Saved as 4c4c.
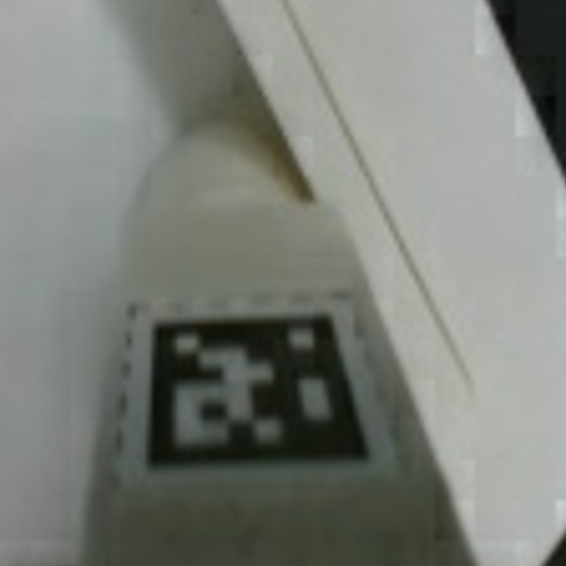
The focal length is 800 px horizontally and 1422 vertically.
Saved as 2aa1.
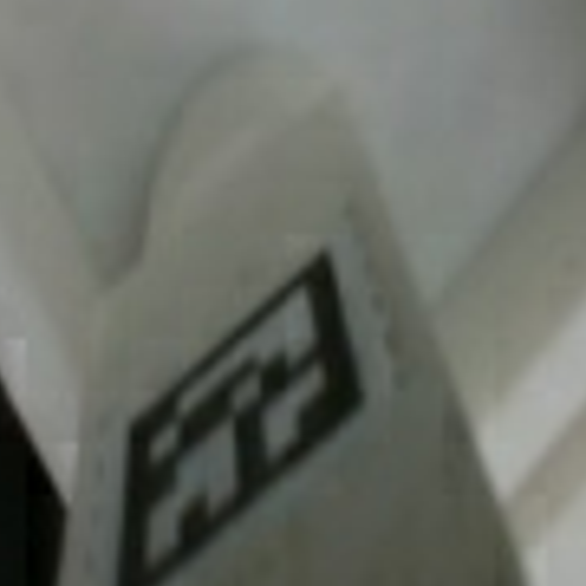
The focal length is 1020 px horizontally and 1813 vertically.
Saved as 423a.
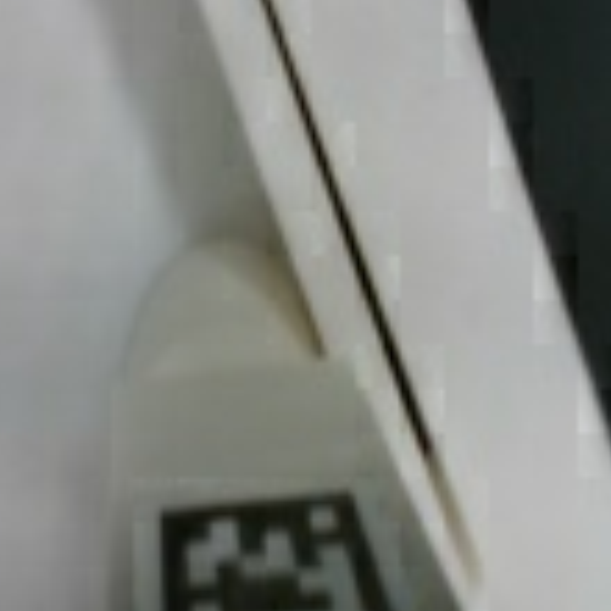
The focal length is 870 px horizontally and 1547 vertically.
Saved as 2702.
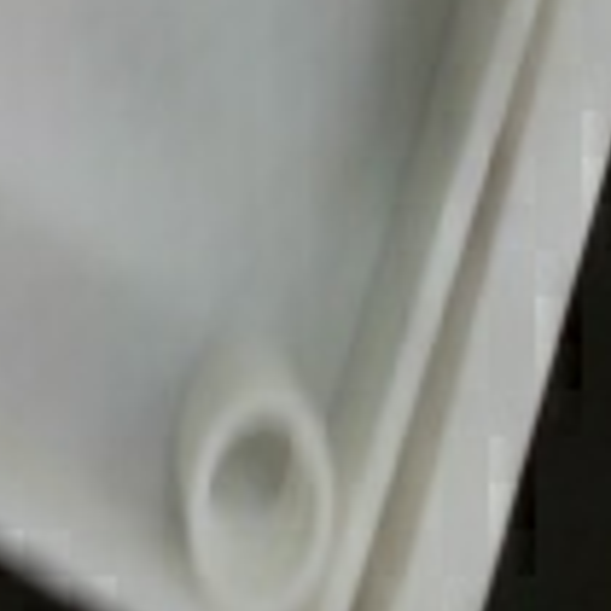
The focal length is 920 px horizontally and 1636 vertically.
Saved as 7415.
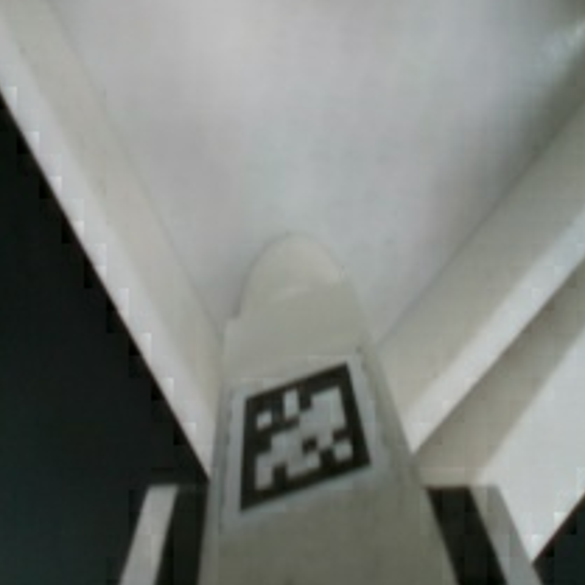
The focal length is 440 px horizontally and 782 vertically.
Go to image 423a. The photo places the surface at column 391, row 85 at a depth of 4.5 in.
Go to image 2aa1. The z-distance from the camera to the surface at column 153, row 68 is 5.5 in.
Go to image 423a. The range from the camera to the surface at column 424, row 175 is 4.6 in.
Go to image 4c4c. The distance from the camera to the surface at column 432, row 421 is 4.9 in.
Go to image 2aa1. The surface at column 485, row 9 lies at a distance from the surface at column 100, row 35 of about 2.1 in.
